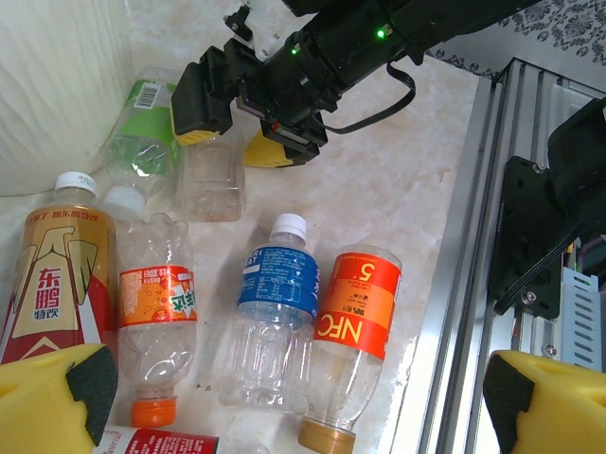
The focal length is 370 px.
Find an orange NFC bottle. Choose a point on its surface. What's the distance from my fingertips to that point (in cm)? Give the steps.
Where the fingertips would meet: at (299, 365), depth ≈ 9.4 cm
Orange NFC bottle: at (356, 311), depth ≈ 27.9 cm
Forward = object depth - fingertip depth = 27.9 - 9.4 = 18.5 cm
Right of the fingertips ≈ 4.4 cm
Down from the fingertips ≈ 2.7 cm
Distance = √(forward² + right² + down²) = √(18.5² + 4.4² + 2.7²) = 19.2 cm
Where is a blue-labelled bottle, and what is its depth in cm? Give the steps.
Location: (272, 335)
Edges: (262, 408), (289, 214)
Apparent size = √((289 - 262)² + (408 - 214)²) = 196 px
Physical size ≈ 15.4 cm
Depth = focal length · physical size / apparent size = 370 · 15.4 / 196 = 29.1 cm
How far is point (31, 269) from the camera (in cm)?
25.4
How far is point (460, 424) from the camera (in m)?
0.31
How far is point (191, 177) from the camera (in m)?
0.34
